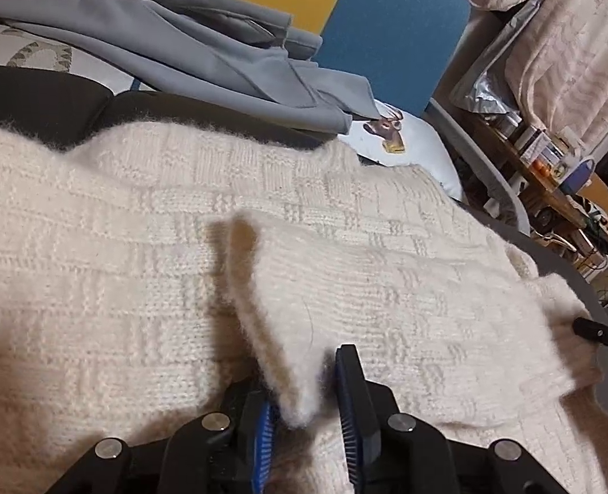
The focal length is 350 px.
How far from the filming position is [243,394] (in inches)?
3.48

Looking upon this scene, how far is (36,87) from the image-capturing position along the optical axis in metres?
0.19

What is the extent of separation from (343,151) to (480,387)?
186mm

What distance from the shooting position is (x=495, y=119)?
44.08 inches

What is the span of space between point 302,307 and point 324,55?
29.64 inches

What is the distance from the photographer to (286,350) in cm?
10.6

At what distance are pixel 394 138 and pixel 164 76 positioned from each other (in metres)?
0.45

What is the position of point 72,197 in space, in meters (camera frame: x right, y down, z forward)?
(-0.084, -0.019, 0.107)

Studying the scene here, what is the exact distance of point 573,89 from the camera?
1063mm

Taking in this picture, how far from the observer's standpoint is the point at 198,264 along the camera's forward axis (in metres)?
0.12

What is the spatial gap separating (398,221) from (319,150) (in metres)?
0.07

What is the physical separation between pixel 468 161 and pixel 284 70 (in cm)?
47.6

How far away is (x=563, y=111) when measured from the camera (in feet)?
3.80

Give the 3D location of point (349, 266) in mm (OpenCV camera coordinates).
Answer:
(20, 9, 155)

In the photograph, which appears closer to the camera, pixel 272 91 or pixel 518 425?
pixel 518 425

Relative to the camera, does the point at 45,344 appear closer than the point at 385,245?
Yes

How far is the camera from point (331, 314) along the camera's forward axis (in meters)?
0.13

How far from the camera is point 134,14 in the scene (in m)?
0.43

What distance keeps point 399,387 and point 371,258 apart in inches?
2.58

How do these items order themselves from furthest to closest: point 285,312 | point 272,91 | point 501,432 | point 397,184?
1. point 272,91
2. point 397,184
3. point 501,432
4. point 285,312

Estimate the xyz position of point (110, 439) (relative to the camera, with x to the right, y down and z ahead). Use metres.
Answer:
(-0.046, 0.045, 0.065)

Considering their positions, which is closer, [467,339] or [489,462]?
[489,462]

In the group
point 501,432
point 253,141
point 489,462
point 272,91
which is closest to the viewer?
point 489,462
